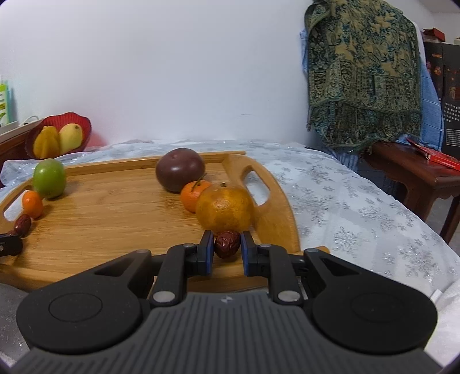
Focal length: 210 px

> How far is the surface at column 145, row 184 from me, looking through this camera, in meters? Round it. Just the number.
0.29
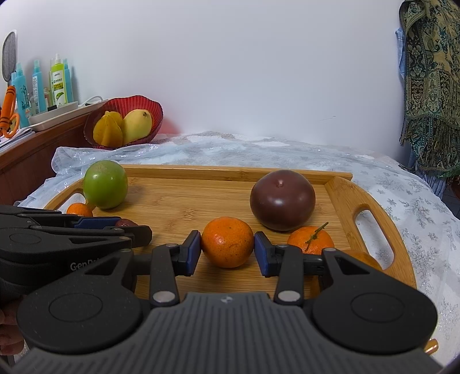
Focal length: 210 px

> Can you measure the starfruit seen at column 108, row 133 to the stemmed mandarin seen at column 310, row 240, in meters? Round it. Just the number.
0.45
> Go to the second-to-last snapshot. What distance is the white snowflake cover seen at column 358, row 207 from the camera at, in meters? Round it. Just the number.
0.26
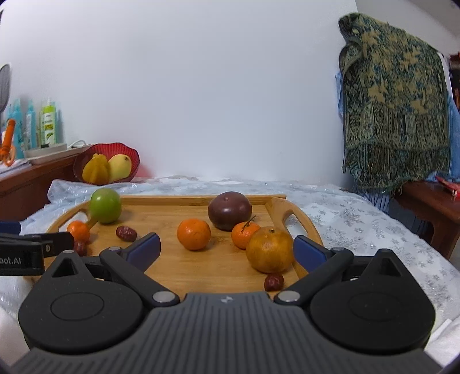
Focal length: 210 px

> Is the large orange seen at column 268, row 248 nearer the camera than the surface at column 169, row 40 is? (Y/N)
Y
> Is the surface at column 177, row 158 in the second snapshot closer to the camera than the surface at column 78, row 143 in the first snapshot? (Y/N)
Y
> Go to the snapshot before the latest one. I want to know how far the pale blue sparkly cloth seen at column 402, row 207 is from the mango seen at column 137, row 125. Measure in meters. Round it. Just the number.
0.53
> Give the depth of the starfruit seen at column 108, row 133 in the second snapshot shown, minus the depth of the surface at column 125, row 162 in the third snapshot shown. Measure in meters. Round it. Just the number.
-0.13
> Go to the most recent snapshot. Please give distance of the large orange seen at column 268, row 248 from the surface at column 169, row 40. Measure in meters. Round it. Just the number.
0.73
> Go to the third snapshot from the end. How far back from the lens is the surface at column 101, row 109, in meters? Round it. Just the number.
0.58
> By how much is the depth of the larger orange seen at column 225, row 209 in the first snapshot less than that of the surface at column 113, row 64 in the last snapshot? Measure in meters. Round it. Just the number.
0.46
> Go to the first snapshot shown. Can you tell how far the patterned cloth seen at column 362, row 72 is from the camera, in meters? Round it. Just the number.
0.54
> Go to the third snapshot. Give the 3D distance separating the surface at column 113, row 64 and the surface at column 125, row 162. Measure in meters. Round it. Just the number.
0.42
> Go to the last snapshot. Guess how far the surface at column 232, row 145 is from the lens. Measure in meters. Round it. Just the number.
0.70
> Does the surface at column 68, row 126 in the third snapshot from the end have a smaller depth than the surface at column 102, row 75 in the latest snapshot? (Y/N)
Y
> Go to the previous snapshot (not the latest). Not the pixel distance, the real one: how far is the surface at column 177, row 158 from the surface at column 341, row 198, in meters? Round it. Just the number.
0.29
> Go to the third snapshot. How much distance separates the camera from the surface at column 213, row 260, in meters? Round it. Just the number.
0.24
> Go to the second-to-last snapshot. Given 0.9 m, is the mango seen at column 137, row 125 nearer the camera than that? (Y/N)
Y
